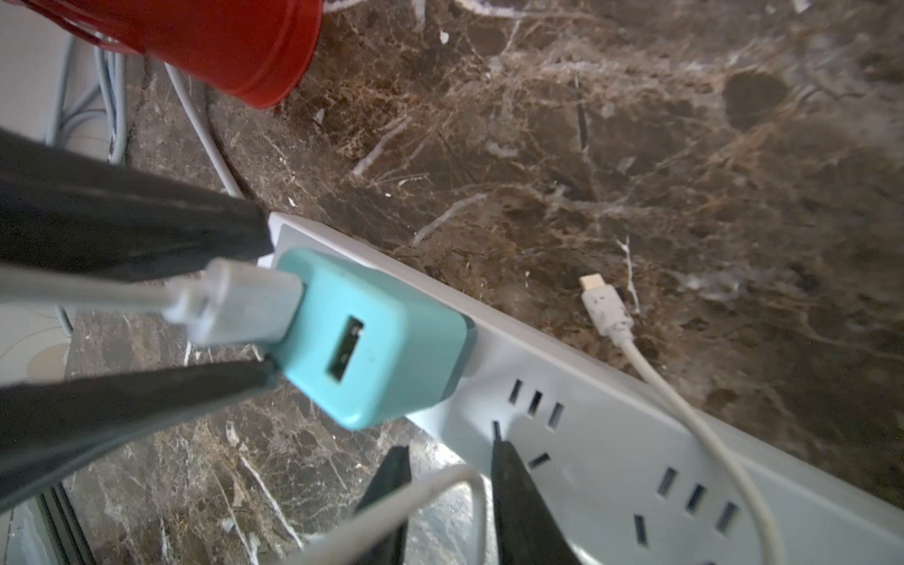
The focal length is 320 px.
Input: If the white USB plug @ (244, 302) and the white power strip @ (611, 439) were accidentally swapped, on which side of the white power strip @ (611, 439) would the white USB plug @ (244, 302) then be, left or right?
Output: Right.
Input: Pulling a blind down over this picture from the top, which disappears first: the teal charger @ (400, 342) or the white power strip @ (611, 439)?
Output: The teal charger.
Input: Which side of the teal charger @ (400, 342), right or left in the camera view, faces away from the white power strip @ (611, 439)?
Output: Left.
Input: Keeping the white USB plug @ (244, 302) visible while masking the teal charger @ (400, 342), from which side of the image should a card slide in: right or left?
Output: Right.
